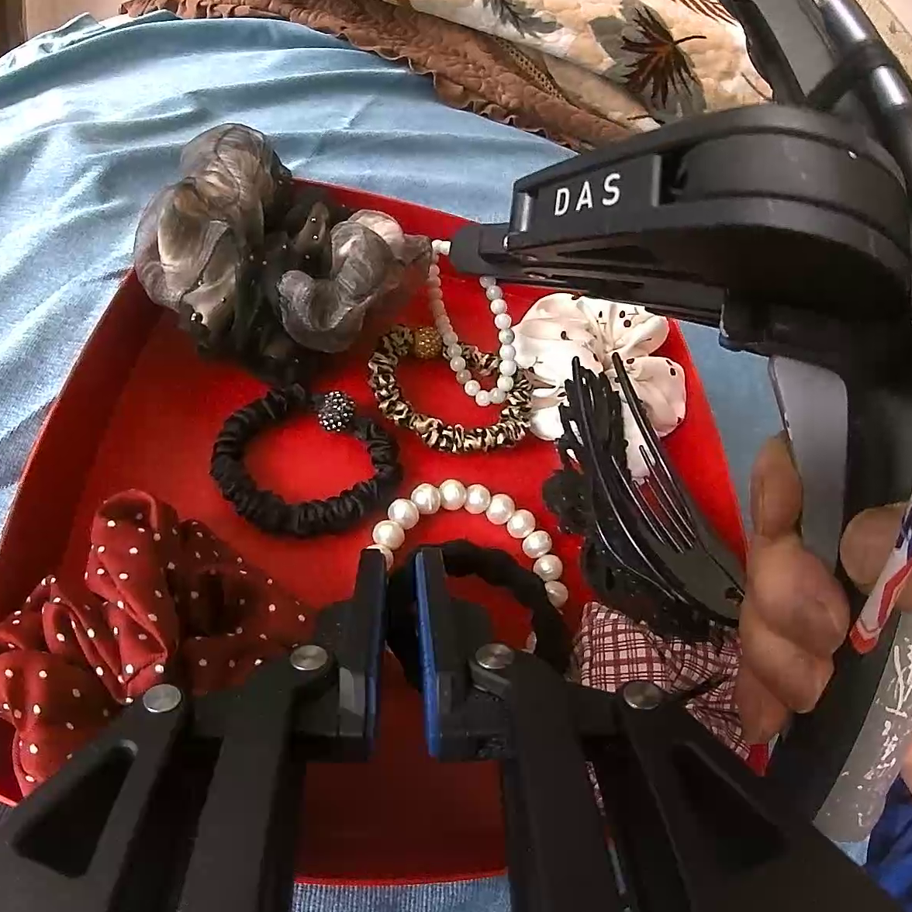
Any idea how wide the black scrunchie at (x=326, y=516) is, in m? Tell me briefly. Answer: Somewhere near 0.052 meters.
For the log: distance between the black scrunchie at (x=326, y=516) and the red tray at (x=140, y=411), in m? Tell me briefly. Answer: They're about 0.071 meters apart.
